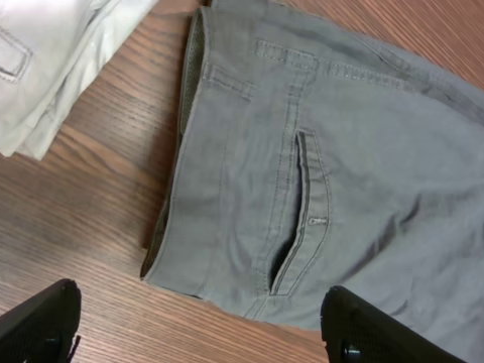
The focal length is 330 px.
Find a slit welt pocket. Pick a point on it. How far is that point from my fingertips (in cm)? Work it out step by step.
Where the fingertips would meet: at (200, 298), depth ≈ 9.5 cm
Slit welt pocket: at (314, 221), depth ≈ 27.5 cm
Forward = object depth − fingertip depth = 27.5 − 9.5 = 18.0 cm
Right of the fingertips ≈ 9.3 cm
Down from the fingertips ≈ -0.1 cm
Distance = √(forward² + right² + down²) = √(18.0² + 9.3² + (-0.1)²) = 20.3 cm
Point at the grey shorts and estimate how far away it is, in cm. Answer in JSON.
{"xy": [349, 180], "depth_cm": 29.2}
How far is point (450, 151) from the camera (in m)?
0.33
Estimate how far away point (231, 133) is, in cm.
24.1
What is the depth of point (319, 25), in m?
0.27
